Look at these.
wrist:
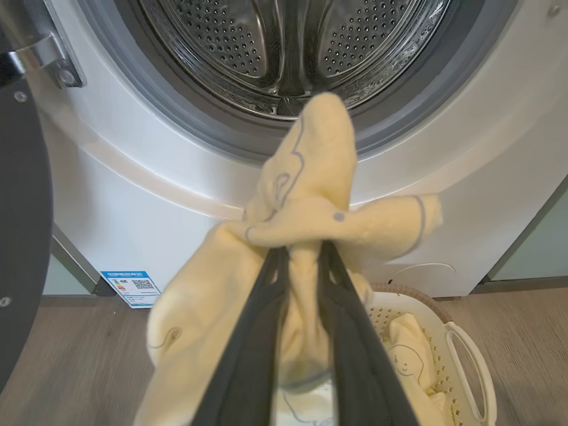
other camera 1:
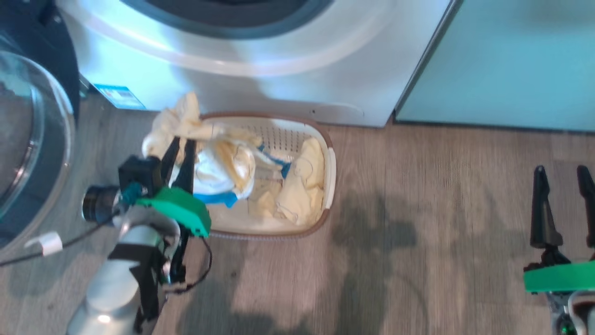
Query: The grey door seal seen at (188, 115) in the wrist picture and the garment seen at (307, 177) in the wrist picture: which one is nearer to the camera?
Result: The garment
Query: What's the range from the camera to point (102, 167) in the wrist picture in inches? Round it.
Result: Around 12 inches
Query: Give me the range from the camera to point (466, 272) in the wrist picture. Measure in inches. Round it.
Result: Around 17 inches
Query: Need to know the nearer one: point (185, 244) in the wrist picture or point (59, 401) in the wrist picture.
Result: Point (185, 244) in the wrist picture
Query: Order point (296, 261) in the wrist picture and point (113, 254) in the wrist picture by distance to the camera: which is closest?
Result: Point (296, 261) in the wrist picture
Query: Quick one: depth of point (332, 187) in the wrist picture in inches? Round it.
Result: Around 4 inches
